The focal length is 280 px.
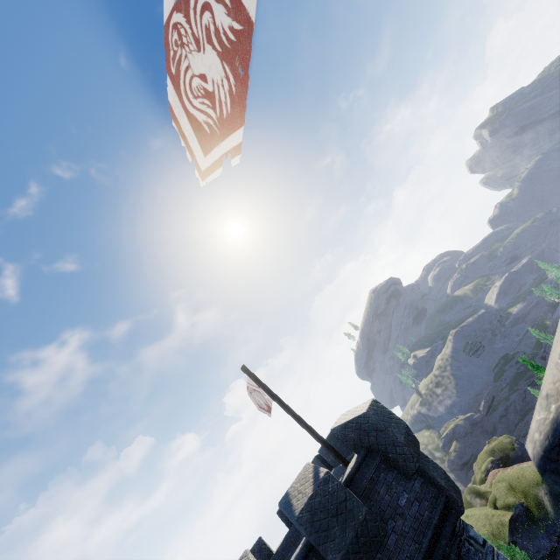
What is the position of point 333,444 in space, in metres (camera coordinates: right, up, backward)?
(2.09, -6.36, -10.86)

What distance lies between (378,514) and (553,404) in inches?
351

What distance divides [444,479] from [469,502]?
169 ft

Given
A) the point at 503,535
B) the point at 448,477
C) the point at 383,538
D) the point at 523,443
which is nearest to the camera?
the point at 383,538

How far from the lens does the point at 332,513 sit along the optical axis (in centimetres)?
665

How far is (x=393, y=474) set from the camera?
25.0 ft

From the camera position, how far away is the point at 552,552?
26.7 m

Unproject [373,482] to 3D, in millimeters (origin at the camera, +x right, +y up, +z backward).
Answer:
(2490, -5412, -7480)

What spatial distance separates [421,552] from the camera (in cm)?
657

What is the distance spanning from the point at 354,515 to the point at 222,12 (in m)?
9.30

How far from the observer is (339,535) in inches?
252

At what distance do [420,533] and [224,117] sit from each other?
9694 millimetres

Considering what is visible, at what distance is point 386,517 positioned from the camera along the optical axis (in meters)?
7.02

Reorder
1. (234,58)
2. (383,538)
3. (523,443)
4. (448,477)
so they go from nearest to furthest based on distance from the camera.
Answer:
1. (234,58)
2. (383,538)
3. (448,477)
4. (523,443)

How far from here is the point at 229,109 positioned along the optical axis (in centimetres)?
300

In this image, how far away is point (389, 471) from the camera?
766cm

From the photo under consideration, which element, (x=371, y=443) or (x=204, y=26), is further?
(x=371, y=443)

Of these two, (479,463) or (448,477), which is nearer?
(448,477)

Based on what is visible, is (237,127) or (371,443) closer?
(237,127)

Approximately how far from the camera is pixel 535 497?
3219 centimetres

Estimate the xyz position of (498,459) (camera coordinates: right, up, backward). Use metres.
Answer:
(45.81, -37.73, -58.75)

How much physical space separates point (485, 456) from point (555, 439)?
8454 cm

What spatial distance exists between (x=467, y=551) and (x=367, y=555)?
9.32ft
